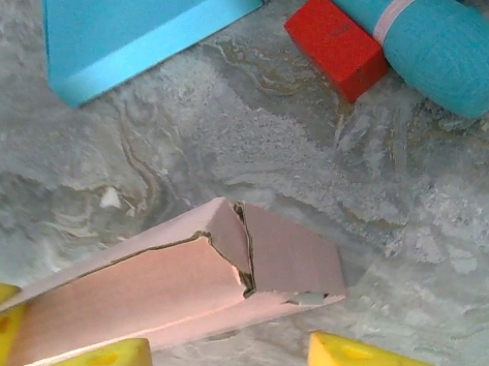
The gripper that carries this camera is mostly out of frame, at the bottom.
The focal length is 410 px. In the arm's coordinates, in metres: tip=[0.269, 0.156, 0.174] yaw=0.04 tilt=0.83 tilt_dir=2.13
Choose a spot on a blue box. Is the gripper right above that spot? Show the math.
Blue box: pixel (119, 11)
Going straight down, the gripper lands at: (363, 326)
Error right in the picture: about -0.160 m
Error up in the picture: about 0.247 m
Picture right, in the arm's axes = (cos(yaw), sin(yaw)) = (cos(0.04), sin(0.04)) = (0.999, 0.040)
Picture up, in the arm's axes = (-sin(yaw), cos(yaw)) = (-0.040, 0.999)
Move = error right * picture right + error up * picture up = -0.160 * (0.999, 0.040) + 0.247 * (-0.040, 0.999) = (-0.170, 0.240) m
New position = tip + move = (0.269, 0.156) + (-0.170, 0.240) = (0.099, 0.396) m
Distance to move = sqrt((-0.170)^2 + 0.240^2) = 0.294 m
Lined up (within 0.02 m)? 0.294 >= 0.02, so no
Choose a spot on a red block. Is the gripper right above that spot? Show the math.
Red block: pixel (333, 41)
Going straight down, the gripper lands at: (363, 326)
Error right in the picture: about 0.005 m, ignoring height (the point only appears left of the landing spot because of the viewpoint)
Error up in the picture: about 0.161 m
Picture right, in the arm's axes = (cos(yaw), sin(yaw)) = (cos(0.04), sin(0.04)) = (0.999, 0.040)
Picture up, in the arm's axes = (-sin(yaw), cos(yaw)) = (-0.040, 0.999)
Move = error right * picture right + error up * picture up = 0.005 * (0.999, 0.040) + 0.161 * (-0.040, 0.999) = (-0.001, 0.161) m
New position = tip + move = (0.269, 0.156) + (-0.001, 0.161) = (0.268, 0.317) m
Distance to move = sqrt((-0.001)^2 + 0.161^2) = 0.161 m
Lined up (within 0.02 m)? 0.161 >= 0.02, so no
